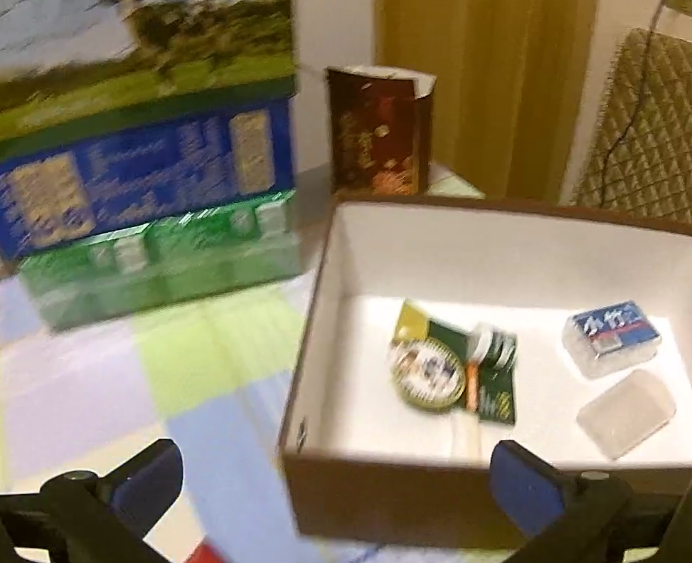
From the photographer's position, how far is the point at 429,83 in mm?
547

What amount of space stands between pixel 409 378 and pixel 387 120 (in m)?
0.28

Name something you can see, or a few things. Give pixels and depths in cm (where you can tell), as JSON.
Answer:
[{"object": "plain clear case", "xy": [625, 417]}, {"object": "blue-labelled clear pack", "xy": [614, 342]}, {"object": "dark red box", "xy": [380, 132], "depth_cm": 54.6}, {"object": "round label", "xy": [454, 374], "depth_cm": 41.0}]

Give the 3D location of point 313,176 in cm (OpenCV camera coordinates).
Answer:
(-4.1, -13.5, 66.9)

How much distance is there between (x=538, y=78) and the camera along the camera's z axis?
0.85 m

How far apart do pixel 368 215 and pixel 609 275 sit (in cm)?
22.9

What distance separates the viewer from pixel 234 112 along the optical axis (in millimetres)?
403

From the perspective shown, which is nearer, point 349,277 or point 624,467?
point 624,467

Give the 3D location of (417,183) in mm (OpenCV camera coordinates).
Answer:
(79, -109, 579)

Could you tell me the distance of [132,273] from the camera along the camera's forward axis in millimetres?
453

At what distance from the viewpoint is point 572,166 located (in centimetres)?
103.0

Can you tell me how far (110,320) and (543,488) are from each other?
1.533 feet

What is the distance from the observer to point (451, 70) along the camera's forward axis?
724mm

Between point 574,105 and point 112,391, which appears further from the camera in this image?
point 574,105

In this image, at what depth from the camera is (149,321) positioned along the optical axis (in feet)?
1.58

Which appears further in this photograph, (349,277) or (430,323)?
(349,277)

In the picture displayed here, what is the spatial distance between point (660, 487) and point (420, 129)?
0.43 metres

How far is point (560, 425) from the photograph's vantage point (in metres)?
0.39
